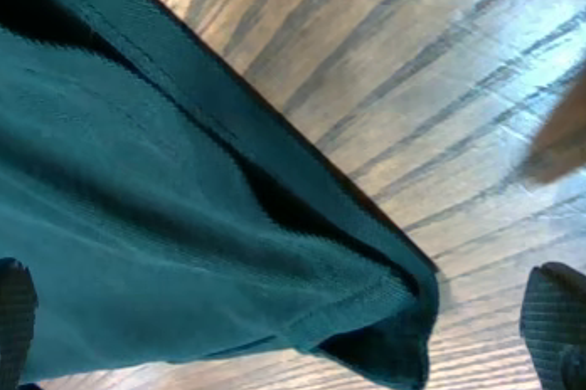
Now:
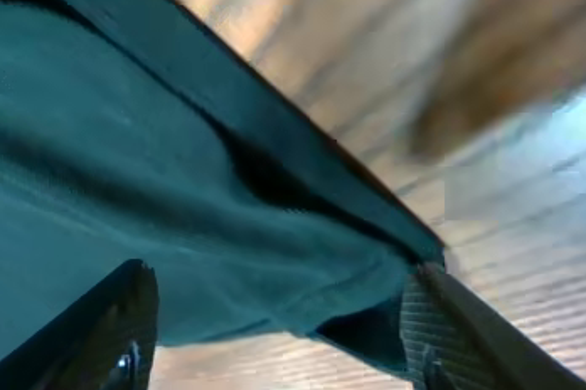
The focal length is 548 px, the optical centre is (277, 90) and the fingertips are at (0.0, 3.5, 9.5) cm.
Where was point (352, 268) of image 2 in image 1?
[354, 288]
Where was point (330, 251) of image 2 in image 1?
[334, 273]
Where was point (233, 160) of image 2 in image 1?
[251, 187]
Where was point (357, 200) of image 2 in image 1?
[362, 228]
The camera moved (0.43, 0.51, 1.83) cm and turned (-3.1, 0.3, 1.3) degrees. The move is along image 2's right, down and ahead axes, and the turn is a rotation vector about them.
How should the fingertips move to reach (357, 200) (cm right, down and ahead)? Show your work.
Match in image 1: (362, 228)
Lens distortion: small
Corrected for the turn = (362, 228) rotated by (3.1, -0.3, -1.3) degrees = (361, 195)
Parallax in y = 195 − 200 = -5 px, too small to triangulate
Depth ≈ 11.8 cm
Right of the camera = (x − centre x) × depth ÷ focal length = (357 − 277) × 11.8 ÷ 548 = 1.7 cm
Down from the camera = (y − centre y) × depth ÷ focal length = (200 − 90) × 11.8 ÷ 548 = 2.4 cm
From the fingertips = (right, down, depth) − fingertips = (1.7, 2.4, 11.8) − (0.0, 3.5, 9.5) = (1.7, -1.1, 2.3) cm
Is that point where the fingertips would close? no
